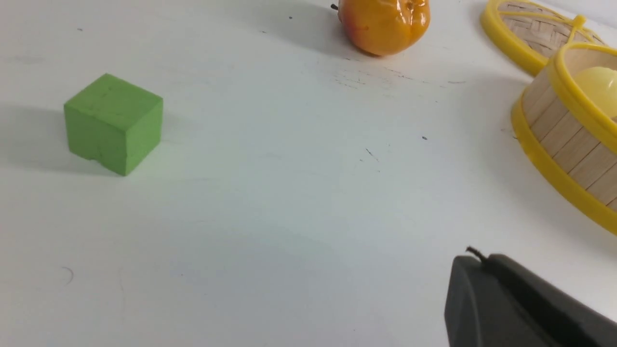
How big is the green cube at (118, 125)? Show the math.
Physical size ≈ 5.3 cm
Endpoints: (67, 102), (158, 143)
Size in the image = √((158 - 67)² + (143 - 102)²) = 100 px
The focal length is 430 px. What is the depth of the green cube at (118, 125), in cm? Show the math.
Depth = focal length × physical size / size in the image = 430 × 5.3 / 100 = 22.8 cm
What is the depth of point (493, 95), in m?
0.45
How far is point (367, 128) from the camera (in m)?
0.34
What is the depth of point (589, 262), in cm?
31.3
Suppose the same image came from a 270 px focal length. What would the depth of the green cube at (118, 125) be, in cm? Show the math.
Depth = focal length × physical size / size in the image = 270 × 5.3 / 100 = 14.3 cm
